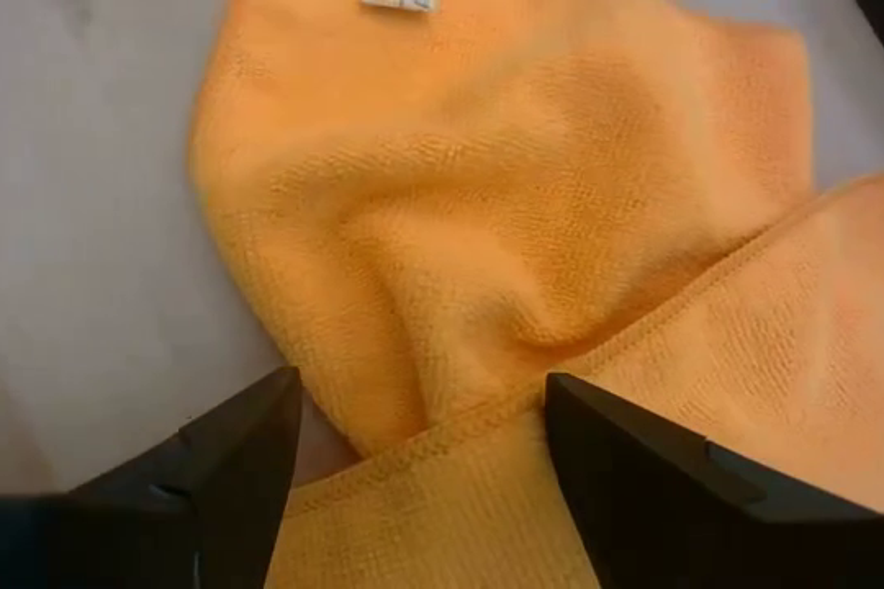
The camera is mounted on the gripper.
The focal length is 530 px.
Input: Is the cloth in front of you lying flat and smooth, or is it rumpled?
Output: It is rumpled, with creases and folds in it.
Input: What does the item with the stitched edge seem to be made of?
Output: It seems to be made of a soft, textured fabric, like terry or microfibre.
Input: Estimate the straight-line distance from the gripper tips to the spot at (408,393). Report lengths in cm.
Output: 1.5
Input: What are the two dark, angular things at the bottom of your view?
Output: They look like the fingers of your gripper.
